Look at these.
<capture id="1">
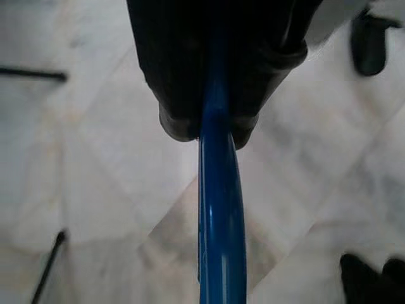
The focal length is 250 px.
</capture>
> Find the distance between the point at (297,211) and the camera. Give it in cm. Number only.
54.1
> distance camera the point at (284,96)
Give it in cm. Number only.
54.0
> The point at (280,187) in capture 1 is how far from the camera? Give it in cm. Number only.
54.2
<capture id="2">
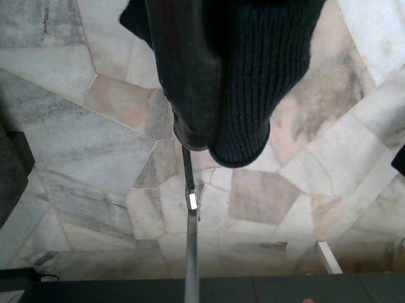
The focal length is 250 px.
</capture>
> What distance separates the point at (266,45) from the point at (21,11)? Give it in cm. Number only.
66.8
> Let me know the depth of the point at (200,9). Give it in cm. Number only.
6.6
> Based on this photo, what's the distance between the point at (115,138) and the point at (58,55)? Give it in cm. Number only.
23.7
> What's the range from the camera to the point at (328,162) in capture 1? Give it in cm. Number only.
54.3
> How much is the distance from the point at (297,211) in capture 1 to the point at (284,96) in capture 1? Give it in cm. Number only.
24.6
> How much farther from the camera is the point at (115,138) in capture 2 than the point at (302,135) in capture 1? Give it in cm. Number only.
15.6
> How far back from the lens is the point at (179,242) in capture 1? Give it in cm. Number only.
56.0
